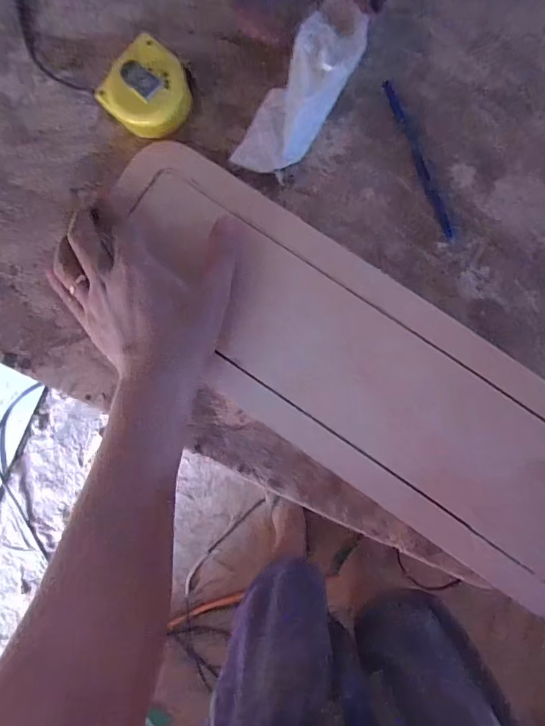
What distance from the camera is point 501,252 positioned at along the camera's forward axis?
1.223ft

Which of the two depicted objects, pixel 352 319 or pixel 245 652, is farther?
pixel 245 652

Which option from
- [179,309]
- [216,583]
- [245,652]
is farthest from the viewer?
[216,583]

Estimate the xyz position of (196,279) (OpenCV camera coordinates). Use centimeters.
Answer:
(-5.8, -6.4, 35.7)

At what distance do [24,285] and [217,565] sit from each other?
38.38 inches

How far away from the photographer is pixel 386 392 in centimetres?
37.1

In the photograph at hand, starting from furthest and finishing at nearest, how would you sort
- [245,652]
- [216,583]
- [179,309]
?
[216,583] → [245,652] → [179,309]

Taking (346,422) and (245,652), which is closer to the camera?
(346,422)

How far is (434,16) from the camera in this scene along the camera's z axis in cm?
37.9

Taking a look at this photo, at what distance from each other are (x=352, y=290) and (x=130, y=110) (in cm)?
23.0

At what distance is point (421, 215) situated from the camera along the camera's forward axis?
0.379 m

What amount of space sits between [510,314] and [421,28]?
242 millimetres

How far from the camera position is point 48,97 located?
1.350 ft

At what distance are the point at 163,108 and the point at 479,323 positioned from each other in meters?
0.305

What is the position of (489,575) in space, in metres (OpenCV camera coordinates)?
(0.164, 0.161, 0.355)

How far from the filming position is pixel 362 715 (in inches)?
18.93

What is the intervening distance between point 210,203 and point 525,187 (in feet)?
0.825

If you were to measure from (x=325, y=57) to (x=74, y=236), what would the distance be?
0.229 m

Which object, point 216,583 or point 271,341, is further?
point 216,583

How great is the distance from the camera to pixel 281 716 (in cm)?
50.1

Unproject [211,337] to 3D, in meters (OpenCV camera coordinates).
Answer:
(-0.047, -0.020, 0.362)

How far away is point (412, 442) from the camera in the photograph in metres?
0.367

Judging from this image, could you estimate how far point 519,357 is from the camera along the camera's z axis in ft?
1.209
